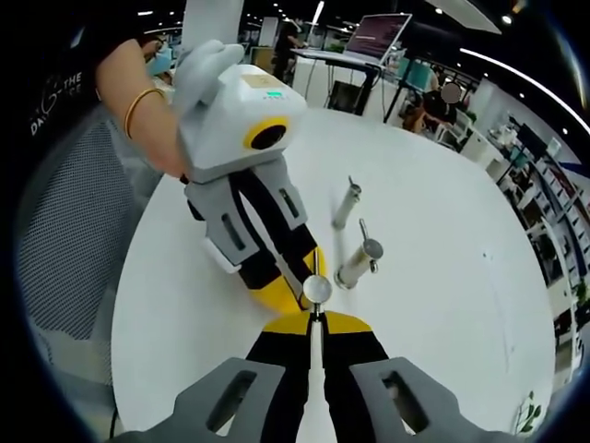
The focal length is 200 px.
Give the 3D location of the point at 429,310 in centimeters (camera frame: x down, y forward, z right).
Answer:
(10.6, 19.2, 15.1)

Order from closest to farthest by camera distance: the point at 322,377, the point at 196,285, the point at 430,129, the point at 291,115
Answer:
the point at 291,115 < the point at 322,377 < the point at 196,285 < the point at 430,129

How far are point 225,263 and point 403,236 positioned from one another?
0.235 m

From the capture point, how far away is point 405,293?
20.2 cm

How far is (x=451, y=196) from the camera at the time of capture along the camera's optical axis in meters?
0.367

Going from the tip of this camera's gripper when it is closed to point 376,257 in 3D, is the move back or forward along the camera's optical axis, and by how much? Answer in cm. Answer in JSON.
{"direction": "forward", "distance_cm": 2.1}

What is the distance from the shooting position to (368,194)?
0.965ft

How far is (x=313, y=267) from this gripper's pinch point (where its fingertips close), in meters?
0.039

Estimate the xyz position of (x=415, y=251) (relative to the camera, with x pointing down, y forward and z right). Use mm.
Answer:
(37, 244, 151)

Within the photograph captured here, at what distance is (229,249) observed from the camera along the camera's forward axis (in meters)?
0.116

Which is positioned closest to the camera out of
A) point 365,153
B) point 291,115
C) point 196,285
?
point 291,115

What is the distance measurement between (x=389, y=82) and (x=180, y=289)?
221.5cm

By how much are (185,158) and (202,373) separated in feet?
0.568

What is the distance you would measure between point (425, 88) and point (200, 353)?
2.014 m

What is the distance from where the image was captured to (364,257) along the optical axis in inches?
5.95

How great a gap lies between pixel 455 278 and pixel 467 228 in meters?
0.156

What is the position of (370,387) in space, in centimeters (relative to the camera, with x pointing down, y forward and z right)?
(4.9, 4.2, 1.9)

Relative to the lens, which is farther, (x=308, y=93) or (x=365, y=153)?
(x=308, y=93)

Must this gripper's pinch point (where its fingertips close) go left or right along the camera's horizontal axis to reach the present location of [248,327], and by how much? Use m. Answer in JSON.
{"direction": "left", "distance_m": 0.057}

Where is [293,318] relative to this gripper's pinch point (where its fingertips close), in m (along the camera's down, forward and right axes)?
(-0.010, -0.026, -0.012)

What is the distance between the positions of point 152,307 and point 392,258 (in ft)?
0.923

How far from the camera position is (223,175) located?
119 millimetres

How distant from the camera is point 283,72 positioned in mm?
2619

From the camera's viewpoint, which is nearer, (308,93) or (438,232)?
(438,232)

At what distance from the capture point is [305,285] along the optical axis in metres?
0.123

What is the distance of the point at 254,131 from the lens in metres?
0.089

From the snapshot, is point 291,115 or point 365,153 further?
point 365,153
